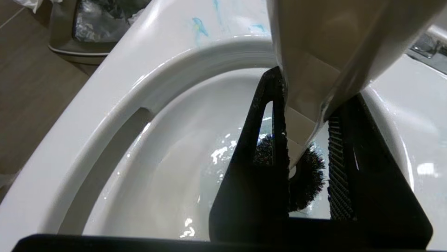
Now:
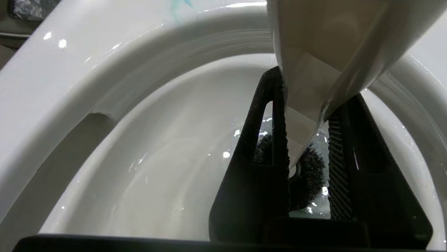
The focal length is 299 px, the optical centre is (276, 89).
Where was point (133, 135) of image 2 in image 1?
[165, 125]
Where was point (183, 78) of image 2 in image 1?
[201, 85]
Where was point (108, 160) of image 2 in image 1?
[148, 142]
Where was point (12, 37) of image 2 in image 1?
[74, 55]
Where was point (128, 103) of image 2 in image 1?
[163, 102]
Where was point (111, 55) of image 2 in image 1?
[156, 69]
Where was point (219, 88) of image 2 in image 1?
[226, 93]
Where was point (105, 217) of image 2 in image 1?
[144, 183]
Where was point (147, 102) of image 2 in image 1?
[176, 102]
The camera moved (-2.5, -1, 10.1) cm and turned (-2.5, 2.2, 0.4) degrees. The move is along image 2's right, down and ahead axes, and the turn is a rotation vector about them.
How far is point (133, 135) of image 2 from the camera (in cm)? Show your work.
Match in image 1: (165, 125)
Lens distortion: small
Without the rotation = (165, 125) rotated by (2.5, -2.2, -0.4) degrees = (152, 113)
Parallax in y = 113 − 135 = -22 px
Pixels from centre = 113 − 89 = 24 px
Depth = (focal length × move down − pixels from centre × move ahead) / parallax = (299 × (-1) − 24 × 10.1) / (-22) = (-299 − 242.4) / (-22) = -541.4 / (-22) = 24.6 cm
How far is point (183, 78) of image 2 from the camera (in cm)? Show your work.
Match in image 1: (201, 85)
Lens distortion: small
Without the rotation = (201, 85) rotated by (2.5, -2.2, -0.4) degrees = (188, 72)
Parallax in y = 72 − 78 = -6 px, too small to triangulate
Estimated depth ≈ 24.9 cm
